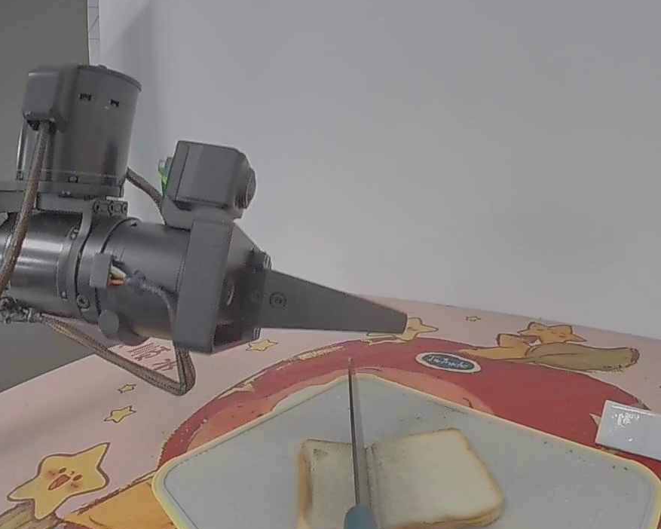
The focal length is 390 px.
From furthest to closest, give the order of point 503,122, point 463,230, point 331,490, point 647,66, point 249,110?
point 249,110, point 463,230, point 503,122, point 647,66, point 331,490

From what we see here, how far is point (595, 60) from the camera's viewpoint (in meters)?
0.37

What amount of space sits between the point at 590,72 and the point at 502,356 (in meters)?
0.33

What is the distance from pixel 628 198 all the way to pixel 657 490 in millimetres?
325

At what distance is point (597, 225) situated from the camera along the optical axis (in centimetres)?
38.6

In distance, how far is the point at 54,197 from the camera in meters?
0.17

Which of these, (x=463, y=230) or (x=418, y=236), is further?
(x=418, y=236)

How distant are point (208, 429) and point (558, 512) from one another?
246 mm

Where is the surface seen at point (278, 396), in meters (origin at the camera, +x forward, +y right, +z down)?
(0.316, -0.045, 0.109)

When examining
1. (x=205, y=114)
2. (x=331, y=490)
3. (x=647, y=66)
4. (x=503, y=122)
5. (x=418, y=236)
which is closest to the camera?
(x=331, y=490)

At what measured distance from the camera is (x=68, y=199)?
0.17 meters

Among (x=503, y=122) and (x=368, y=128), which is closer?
(x=503, y=122)

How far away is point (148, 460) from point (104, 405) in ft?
0.46

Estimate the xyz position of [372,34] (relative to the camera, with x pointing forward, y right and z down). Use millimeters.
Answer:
(567, 55, -345)

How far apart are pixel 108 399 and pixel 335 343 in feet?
0.81

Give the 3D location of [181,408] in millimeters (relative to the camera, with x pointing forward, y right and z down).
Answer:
(317, -133, 119)

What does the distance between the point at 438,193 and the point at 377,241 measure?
12.6cm

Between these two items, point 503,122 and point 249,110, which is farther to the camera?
point 249,110

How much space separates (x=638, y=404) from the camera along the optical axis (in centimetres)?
22.8

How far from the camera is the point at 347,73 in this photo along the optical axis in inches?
23.90

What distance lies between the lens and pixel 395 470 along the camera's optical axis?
18.2cm

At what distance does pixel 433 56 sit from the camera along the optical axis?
0.51 m

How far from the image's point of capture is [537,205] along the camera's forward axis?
1.425 feet
